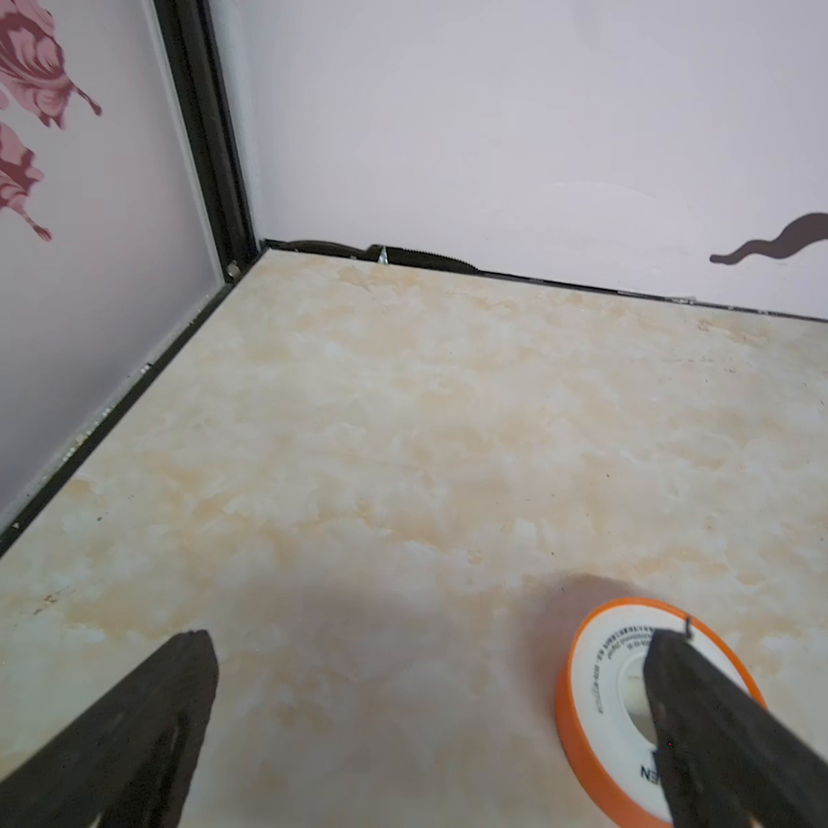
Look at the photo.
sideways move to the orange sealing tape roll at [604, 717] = right by 7cm
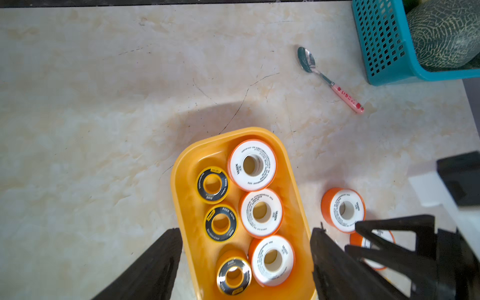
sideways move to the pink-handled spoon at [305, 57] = right by 12cm
